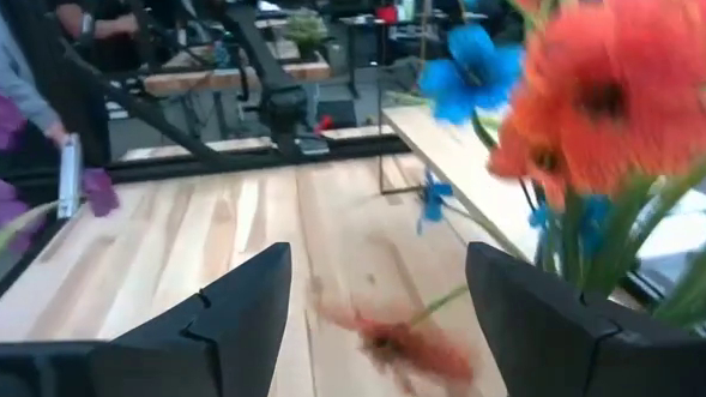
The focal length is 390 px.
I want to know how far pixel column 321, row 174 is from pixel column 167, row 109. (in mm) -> Roughly 1272 millimeters.
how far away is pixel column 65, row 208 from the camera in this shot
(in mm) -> Somewhere near 637 millimeters.
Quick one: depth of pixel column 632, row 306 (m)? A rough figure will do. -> It's about 0.43 meters away.
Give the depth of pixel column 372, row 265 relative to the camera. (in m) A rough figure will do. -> About 0.50 meters from the camera.
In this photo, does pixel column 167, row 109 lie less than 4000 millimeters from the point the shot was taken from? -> Yes
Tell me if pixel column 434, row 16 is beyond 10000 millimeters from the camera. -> No
